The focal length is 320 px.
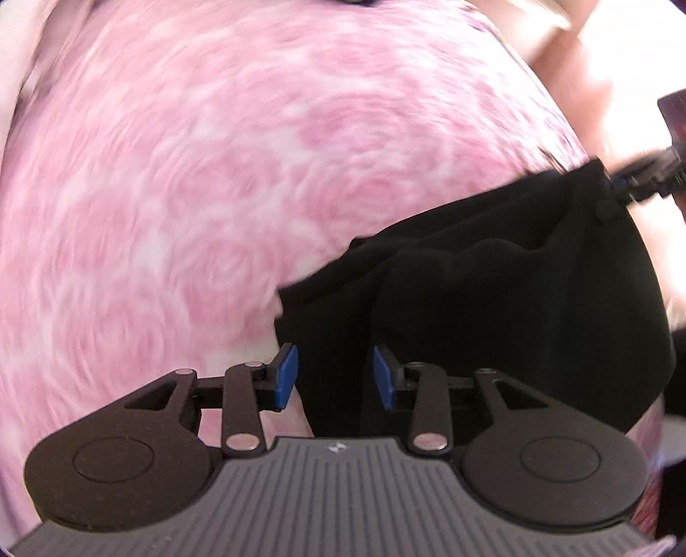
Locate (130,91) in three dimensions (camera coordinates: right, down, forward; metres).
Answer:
(-0.278, -0.251, 0.312)

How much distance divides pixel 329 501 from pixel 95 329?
28.8 centimetres

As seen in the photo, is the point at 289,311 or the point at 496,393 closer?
the point at 496,393

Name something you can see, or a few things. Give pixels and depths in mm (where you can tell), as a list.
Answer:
- pink rose-patterned blanket [193, 172]: 284 mm
- black garment [493, 309]

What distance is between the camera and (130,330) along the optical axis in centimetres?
23.5

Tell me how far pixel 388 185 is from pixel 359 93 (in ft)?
0.431

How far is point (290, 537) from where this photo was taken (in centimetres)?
3.6

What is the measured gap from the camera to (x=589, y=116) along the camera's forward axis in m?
0.681

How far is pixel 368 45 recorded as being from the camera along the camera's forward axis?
1.175ft

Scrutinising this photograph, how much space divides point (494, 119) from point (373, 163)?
0.615 feet

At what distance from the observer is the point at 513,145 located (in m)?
0.322

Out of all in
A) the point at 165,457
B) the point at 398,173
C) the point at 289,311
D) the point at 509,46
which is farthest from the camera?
the point at 509,46

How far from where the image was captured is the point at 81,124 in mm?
292

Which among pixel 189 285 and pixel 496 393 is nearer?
pixel 496 393

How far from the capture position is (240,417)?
6.9 centimetres

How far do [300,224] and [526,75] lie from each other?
455mm

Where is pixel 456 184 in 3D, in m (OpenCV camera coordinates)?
(0.119, -0.093, 0.297)

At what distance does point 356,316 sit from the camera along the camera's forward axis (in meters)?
0.205
